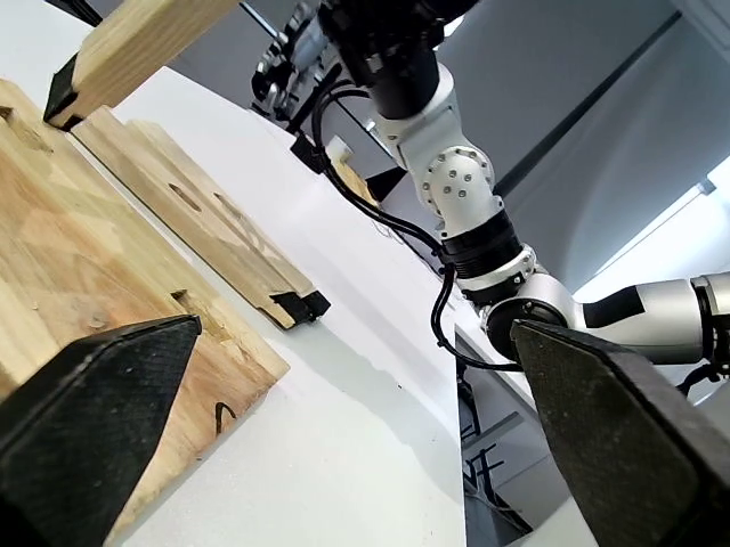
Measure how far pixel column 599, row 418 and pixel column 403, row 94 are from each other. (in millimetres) Roughly 239 millimetres.
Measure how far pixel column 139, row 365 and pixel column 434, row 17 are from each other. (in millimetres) Roughly 247 millimetres.
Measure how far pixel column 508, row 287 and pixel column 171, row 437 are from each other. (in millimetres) Roughly 253 millimetres.
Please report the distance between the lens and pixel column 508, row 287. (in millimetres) It's 286 millimetres away.
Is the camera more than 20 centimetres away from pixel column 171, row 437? No
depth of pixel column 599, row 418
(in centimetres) Approximately 6.3 centimetres.
